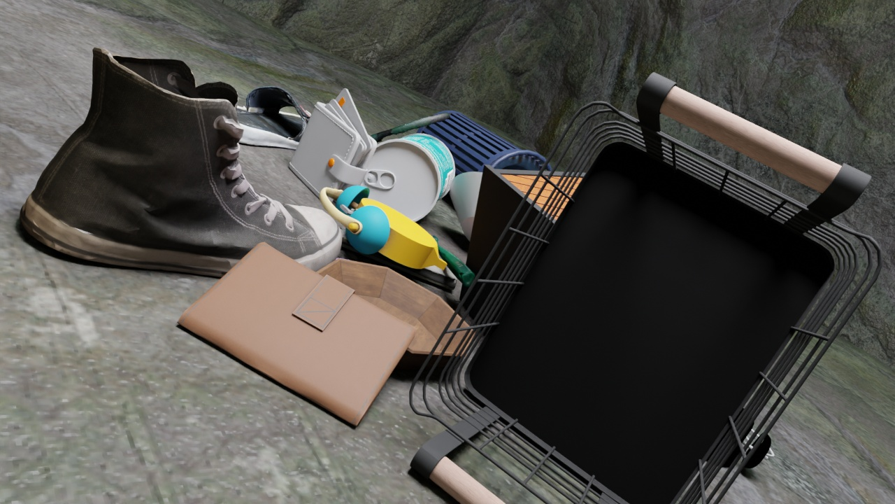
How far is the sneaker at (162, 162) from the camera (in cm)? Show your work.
Edge pixels: (28, 196), (342, 243)
Physical size across the line of sight ≈ 22.4 cm
Size in the image = √((342 - 28)² + (243 - 196)²) = 317 px
Focal length ≈ 640 px
Depth = focal length × physical size / size in the image = 640 × 22.4 / 317 = 45.2 cm
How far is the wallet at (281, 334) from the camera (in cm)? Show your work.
Edge pixels: (218, 280), (388, 378)
Physical size across the line of sight ≈ 12.1 cm
Size in the image = √((388 - 218)² + (378 - 280)²) = 196 px
Depth = focal length × physical size / size in the image = 640 × 12.1 / 196 = 39.5 cm
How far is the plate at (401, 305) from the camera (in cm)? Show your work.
Edge pixels: (338, 258), (424, 360)
Physical size across the line of sight ≈ 10.1 cm
Size in the image = √((424 - 338)² + (360 - 258)²) = 133 px
Depth = focal length × physical size / size in the image = 640 × 10.1 / 133 = 48.6 cm
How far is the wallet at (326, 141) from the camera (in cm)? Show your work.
Edge pixels: (351, 95), (288, 167)
Physical size across the line of sight ≈ 11.0 cm
Size in the image = √((351 - 288)² + (167 - 95)²) = 96 px
Depth = focal length × physical size / size in the image = 640 × 11.0 / 96 = 73.3 cm
